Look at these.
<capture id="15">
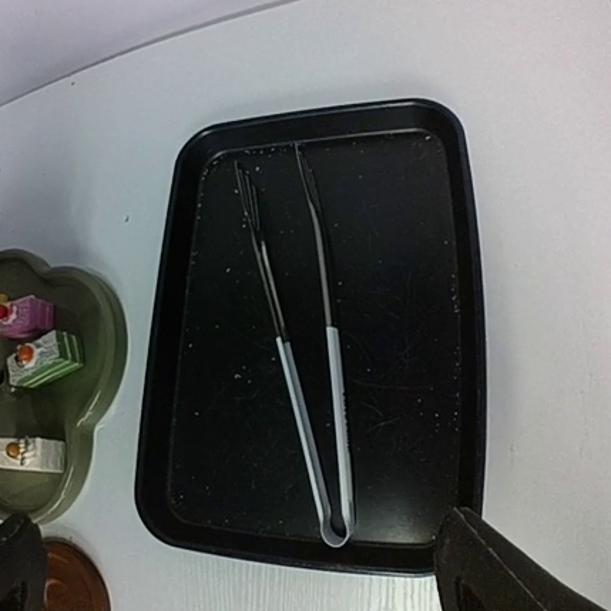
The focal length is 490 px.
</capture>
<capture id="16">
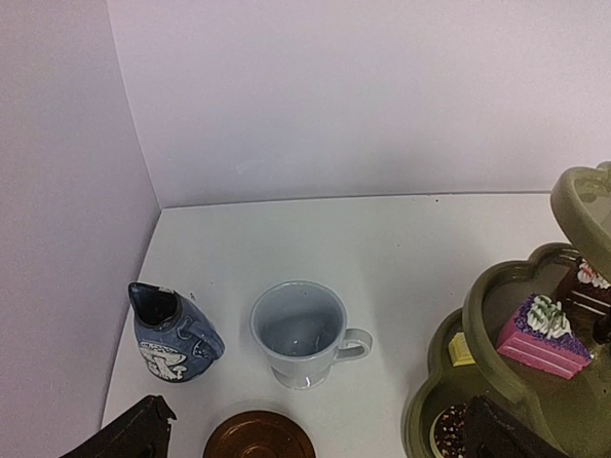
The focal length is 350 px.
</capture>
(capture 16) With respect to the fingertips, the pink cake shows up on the right side of the frame.
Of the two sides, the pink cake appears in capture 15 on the left.
